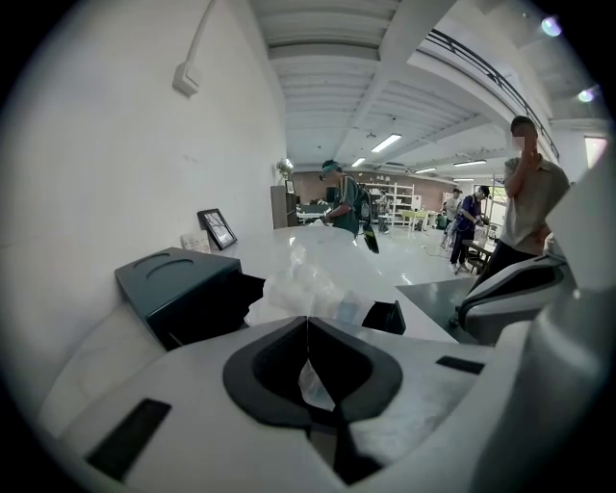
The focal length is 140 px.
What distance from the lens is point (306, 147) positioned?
3.668 metres

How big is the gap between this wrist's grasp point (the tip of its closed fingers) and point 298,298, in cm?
1.9

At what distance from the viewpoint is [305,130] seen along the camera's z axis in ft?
9.153

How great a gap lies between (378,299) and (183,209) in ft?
1.798

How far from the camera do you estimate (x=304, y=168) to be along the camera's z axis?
418.3 cm

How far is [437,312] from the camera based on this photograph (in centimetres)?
109.2

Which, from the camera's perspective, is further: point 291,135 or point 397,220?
point 397,220

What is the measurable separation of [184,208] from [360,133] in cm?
377.5

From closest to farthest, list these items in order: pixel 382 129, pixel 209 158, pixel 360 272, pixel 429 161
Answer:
1. pixel 360 272
2. pixel 209 158
3. pixel 382 129
4. pixel 429 161

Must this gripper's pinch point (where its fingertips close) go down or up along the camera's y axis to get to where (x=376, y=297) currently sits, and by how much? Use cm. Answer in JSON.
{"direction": "down", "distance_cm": 3.5}

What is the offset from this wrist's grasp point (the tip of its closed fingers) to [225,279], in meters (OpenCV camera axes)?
(-0.125, -0.005, 0.080)

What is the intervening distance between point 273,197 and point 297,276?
127.6 cm

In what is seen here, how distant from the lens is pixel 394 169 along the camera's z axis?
3901 millimetres

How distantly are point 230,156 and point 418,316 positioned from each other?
85.1 cm

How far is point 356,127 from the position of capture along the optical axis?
249.6 centimetres

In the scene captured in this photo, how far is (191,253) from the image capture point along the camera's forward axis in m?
0.241

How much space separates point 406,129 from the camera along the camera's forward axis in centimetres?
230.6

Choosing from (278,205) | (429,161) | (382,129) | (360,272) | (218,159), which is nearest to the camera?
(360,272)

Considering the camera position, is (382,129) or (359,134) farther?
(359,134)

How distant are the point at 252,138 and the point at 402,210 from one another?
4.597 m

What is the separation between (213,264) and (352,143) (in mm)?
4299

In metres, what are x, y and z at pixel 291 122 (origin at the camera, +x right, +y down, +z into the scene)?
(-0.339, -2.555, 2.462)

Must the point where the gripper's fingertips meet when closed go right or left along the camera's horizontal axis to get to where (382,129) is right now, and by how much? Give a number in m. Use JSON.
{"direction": "right", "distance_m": 1.648}

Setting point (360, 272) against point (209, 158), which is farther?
point (209, 158)

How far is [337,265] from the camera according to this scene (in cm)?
36.2

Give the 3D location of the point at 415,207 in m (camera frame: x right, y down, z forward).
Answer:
(3.367, -1.217, 3.868)

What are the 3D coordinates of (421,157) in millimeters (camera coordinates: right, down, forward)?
(3397, -2668, 3297)
